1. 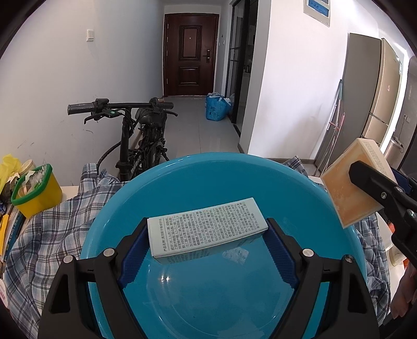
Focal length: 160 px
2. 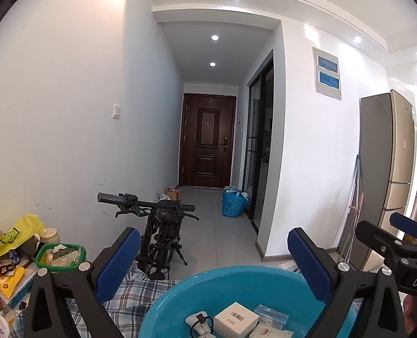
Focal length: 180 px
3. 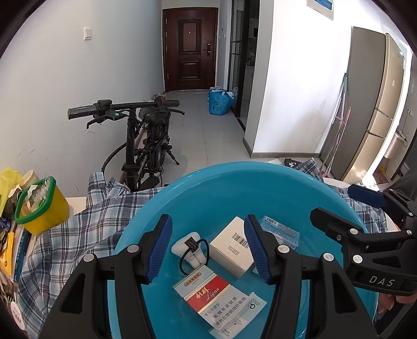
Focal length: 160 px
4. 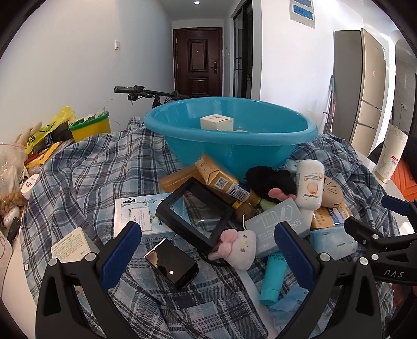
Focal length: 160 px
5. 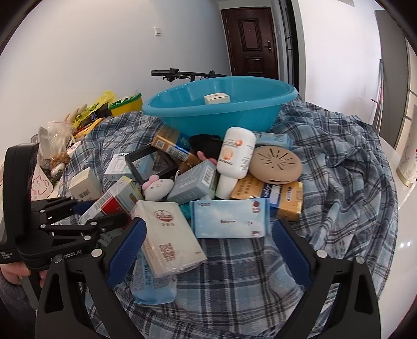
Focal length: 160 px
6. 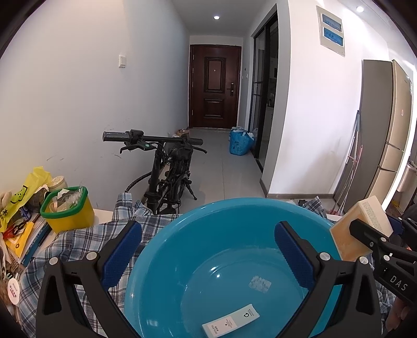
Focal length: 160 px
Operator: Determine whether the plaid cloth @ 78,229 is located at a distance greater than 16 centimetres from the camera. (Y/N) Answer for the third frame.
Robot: Y.
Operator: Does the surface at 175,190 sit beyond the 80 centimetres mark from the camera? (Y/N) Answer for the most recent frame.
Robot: Y.
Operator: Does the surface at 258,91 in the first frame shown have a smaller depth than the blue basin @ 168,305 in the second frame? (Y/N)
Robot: N.
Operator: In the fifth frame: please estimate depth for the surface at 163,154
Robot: Approximately 27 centimetres.
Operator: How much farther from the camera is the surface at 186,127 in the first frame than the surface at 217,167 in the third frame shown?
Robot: 195 centimetres.
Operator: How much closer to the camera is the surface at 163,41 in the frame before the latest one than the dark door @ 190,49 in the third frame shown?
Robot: 166 centimetres.
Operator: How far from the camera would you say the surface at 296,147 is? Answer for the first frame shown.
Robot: Approximately 157 centimetres.
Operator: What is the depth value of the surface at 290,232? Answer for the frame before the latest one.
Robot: Approximately 8 centimetres.
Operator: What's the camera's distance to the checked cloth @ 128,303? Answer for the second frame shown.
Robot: Approximately 26 centimetres.
